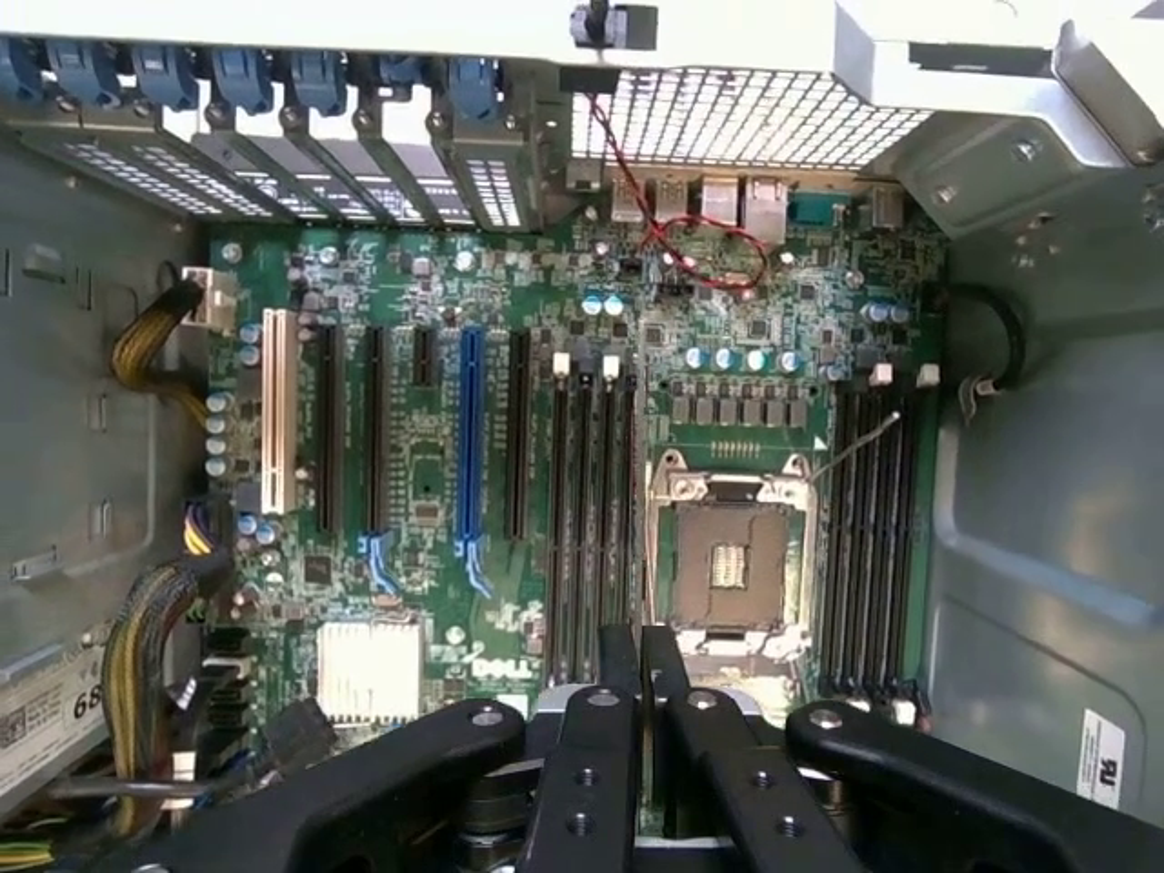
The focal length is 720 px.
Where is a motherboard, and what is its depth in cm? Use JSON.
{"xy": [491, 450], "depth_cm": 31.6}
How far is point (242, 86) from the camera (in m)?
0.186
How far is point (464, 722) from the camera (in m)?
0.101
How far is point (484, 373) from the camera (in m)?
0.312
